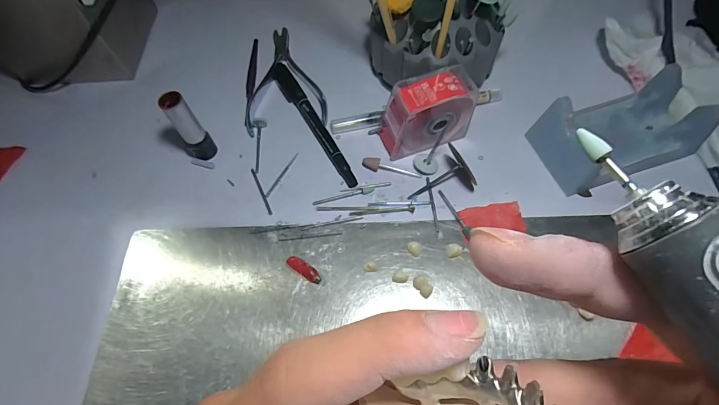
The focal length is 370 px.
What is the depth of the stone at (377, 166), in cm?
28.0
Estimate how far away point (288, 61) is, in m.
0.324
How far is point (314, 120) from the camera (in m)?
0.297
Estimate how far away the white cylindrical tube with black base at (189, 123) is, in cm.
27.0
